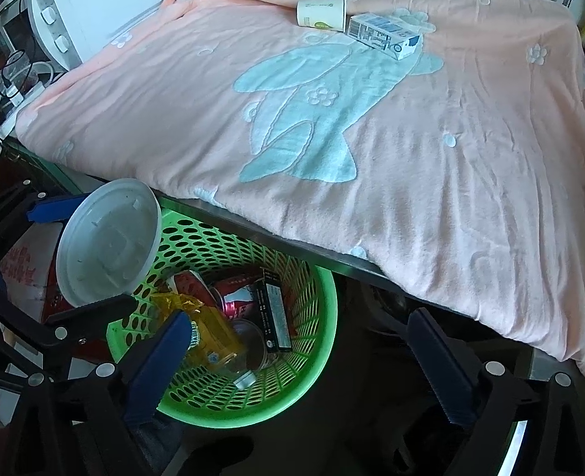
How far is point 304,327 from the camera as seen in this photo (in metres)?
0.350

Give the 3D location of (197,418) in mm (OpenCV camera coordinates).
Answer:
(-99, 185, 234)

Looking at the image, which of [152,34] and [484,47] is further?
[152,34]

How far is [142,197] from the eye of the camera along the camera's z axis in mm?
168

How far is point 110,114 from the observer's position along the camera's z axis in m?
0.305

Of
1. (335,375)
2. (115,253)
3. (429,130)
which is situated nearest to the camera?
(115,253)

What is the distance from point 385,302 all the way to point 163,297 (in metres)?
0.481

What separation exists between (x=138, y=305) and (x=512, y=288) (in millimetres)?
442

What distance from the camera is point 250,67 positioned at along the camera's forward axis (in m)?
0.343

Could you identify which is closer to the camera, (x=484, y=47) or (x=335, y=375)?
(x=484, y=47)

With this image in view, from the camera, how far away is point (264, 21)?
1.352ft

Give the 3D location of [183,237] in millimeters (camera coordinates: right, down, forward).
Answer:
(-150, 0, 369)

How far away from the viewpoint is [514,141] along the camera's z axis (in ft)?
1.002

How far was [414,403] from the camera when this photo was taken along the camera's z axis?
1.935ft

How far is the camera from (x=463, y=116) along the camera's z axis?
1.038 feet

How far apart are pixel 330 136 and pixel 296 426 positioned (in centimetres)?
89.6

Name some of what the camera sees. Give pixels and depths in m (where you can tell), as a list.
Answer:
- lid (109, 242): 0.165 m
- small carton (385, 34): 0.343 m
- white microwave (98, 14)
- pink blanket (435, 128): 0.302 m
- paper cup (321, 14): 0.361 m
- basket (321, 325): 0.286 m

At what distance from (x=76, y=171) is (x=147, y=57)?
249 millimetres
